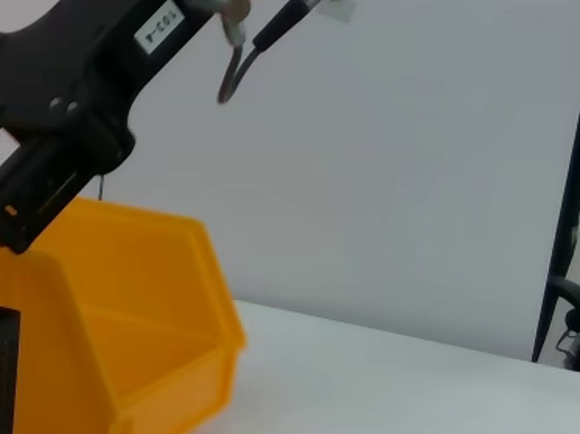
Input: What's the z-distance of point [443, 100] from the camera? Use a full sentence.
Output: Measured from the camera, point [443, 100] is 801 mm away.
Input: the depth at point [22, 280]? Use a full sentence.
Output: Point [22, 280] appears at a camera distance of 386 mm.
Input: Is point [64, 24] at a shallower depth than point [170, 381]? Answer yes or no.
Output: yes
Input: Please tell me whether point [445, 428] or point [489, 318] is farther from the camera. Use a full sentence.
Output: Between point [489, 318] and point [445, 428], the one that lies farther from the camera is point [489, 318].
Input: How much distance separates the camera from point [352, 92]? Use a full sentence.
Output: The depth at point [352, 92] is 817 mm.
